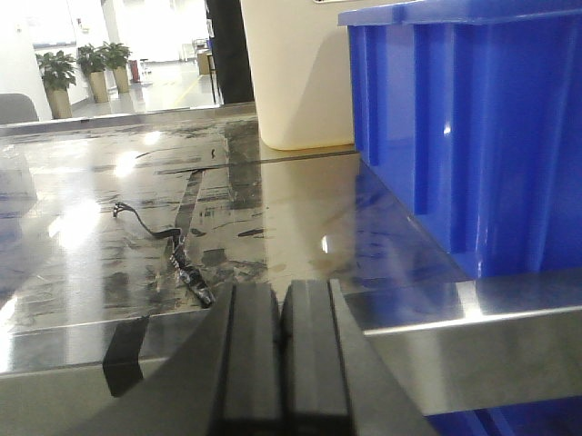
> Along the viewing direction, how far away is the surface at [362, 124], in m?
~0.514 metres
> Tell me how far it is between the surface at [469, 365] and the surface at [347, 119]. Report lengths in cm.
~42.0 centimetres
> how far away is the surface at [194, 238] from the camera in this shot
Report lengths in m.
~0.380 metres
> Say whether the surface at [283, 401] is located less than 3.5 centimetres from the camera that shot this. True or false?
False
